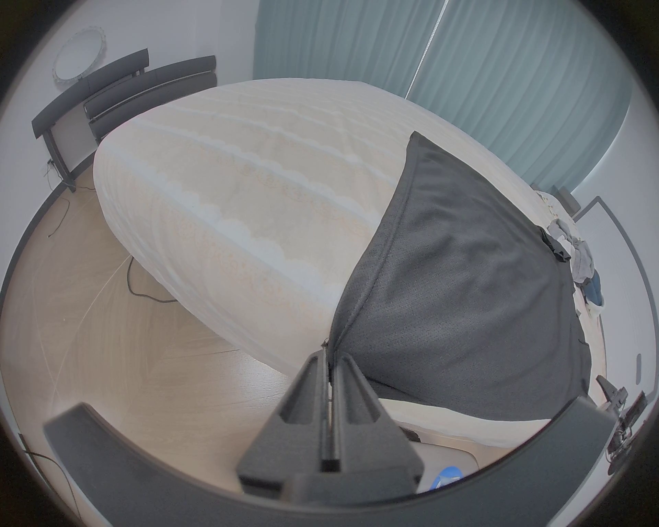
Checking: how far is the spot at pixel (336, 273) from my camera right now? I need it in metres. 0.113 metres
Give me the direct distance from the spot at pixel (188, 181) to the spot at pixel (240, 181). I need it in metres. 0.050 metres
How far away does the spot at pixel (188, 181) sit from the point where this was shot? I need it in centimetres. 12.3 centimetres
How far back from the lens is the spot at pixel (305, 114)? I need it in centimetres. 24.3 centimetres
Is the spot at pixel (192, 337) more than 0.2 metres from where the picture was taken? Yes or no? yes
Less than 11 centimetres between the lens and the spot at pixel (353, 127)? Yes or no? no
